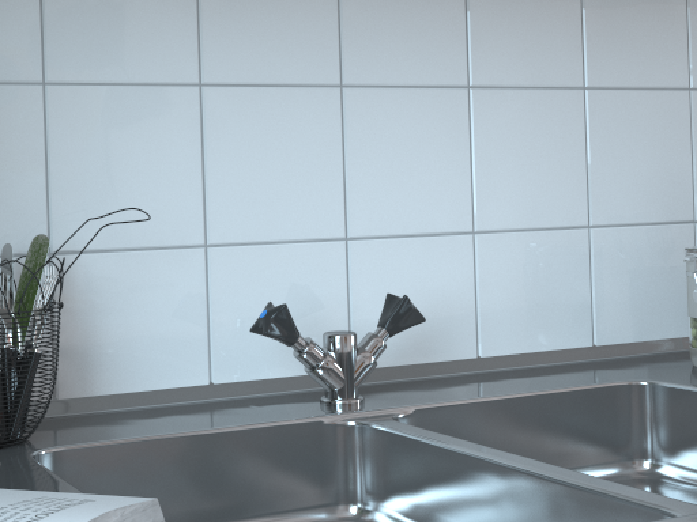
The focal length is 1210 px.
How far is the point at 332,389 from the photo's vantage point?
1.33m

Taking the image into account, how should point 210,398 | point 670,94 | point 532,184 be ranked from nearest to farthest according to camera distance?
1. point 210,398
2. point 532,184
3. point 670,94

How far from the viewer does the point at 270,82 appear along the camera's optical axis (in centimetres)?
142

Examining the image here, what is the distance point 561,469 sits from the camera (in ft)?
3.42

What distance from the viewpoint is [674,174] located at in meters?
1.74

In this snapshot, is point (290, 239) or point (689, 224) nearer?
point (290, 239)

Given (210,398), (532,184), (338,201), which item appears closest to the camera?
(210,398)

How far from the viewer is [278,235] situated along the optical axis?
143 centimetres

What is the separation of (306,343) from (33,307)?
30 cm

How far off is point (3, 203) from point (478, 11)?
67cm

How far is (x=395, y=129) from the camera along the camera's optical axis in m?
1.51

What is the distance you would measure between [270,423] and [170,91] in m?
0.40

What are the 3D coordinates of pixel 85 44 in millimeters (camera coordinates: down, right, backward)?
(-240, -290, -1302)

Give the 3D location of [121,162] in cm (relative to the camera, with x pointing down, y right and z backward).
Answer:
(-11, -25, -133)

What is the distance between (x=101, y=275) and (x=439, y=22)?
55 centimetres

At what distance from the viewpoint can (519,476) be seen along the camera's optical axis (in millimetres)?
1061

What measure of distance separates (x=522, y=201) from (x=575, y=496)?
26.1 inches

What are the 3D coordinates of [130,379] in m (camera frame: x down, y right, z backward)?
(0.13, -0.24, -1.34)

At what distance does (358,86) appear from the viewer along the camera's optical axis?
4.87ft

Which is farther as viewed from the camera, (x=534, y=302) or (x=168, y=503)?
(x=534, y=302)

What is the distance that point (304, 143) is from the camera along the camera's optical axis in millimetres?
1444

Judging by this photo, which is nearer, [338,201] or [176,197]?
[176,197]

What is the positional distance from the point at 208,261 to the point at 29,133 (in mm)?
256
